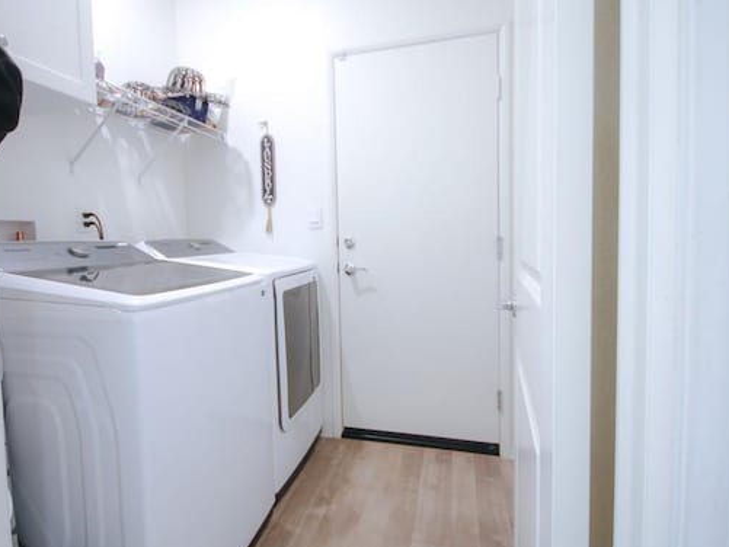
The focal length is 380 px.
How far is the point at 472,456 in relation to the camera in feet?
7.01

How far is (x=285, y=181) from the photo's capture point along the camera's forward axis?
228 cm

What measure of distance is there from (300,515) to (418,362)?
983 millimetres

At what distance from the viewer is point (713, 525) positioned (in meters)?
0.34

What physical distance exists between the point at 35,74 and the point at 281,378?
1.38 m

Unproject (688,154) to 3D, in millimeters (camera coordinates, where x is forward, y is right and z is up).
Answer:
(319, 251, 94)

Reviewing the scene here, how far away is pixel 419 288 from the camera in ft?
7.19

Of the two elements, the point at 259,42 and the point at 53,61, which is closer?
the point at 53,61

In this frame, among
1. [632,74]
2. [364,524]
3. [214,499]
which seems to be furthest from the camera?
[364,524]

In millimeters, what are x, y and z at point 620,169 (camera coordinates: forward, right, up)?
(361, 228, 94)

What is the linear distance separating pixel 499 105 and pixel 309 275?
133 centimetres

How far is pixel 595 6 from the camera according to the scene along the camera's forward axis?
397 mm

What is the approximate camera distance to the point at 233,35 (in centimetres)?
224

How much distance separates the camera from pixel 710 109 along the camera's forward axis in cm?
31

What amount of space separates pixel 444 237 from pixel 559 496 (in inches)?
70.0

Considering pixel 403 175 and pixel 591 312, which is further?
pixel 403 175

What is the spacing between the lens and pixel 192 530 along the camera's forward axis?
3.38ft

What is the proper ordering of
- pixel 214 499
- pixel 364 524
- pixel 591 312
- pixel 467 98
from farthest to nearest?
pixel 467 98
pixel 364 524
pixel 214 499
pixel 591 312

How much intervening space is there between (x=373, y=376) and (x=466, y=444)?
621 mm

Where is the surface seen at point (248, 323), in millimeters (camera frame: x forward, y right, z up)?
(1315, -421, -177)

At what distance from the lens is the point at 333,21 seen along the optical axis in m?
2.14

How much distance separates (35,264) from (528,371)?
1.43m
